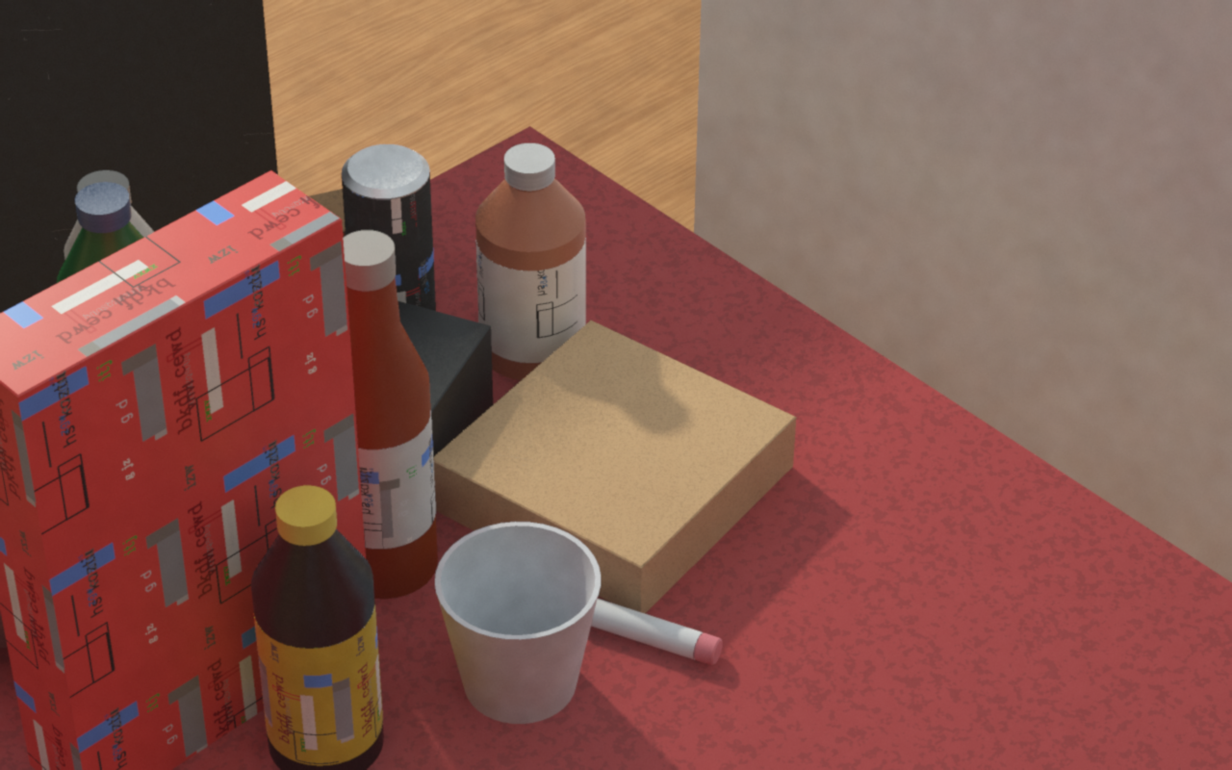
lens-to-box at <166, 472> distance: 1.41 m
the bottle at <529, 263> observed depth: 1.72 m
viewer distance to the spot at <85, 461>: 1.37 m
the spot at <364, 474> observed depth: 1.57 m
range to the spot at <109, 561>: 1.42 m
the spot at <41, 705> distance to camera: 1.48 m
the spot at <1033, 622> distance to camera: 1.63 m
